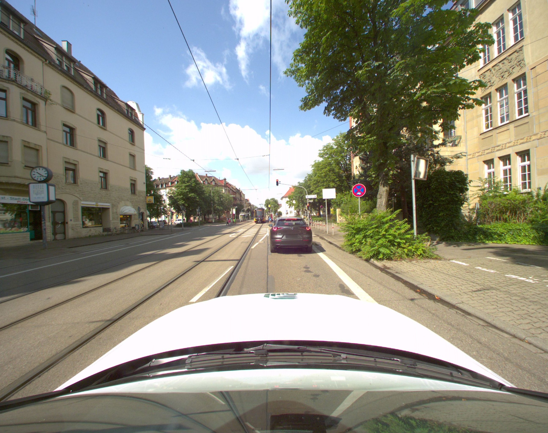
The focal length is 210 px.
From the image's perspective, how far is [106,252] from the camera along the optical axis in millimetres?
11842

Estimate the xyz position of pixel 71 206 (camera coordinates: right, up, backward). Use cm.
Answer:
(-1911, 76, -1895)

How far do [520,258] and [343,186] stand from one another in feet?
102

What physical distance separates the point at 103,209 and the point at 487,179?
114ft

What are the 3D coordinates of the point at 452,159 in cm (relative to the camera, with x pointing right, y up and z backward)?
(1199, 379, -1407)

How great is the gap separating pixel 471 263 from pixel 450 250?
1.91 m

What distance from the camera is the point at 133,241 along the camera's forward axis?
59.2ft

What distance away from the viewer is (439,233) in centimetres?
931

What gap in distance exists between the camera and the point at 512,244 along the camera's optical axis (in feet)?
25.8

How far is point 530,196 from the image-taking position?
35.4 ft

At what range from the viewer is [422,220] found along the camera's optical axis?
9.86 m

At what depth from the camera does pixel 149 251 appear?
424 inches

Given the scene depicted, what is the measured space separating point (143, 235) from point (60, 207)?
6980 mm

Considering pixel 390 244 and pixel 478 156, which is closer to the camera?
pixel 390 244

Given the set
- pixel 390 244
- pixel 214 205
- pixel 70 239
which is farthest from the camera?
pixel 214 205

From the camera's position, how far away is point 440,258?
627 cm

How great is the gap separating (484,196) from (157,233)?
1191 inches

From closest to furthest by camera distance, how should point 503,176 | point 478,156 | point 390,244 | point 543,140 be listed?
point 390,244, point 543,140, point 478,156, point 503,176

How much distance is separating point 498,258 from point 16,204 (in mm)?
26556

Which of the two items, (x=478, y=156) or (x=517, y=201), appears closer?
(x=517, y=201)

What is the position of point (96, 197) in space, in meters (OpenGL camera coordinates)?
(-19.30, 1.87, -21.79)

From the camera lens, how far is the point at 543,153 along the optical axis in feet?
33.6

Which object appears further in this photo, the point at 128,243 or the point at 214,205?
the point at 214,205
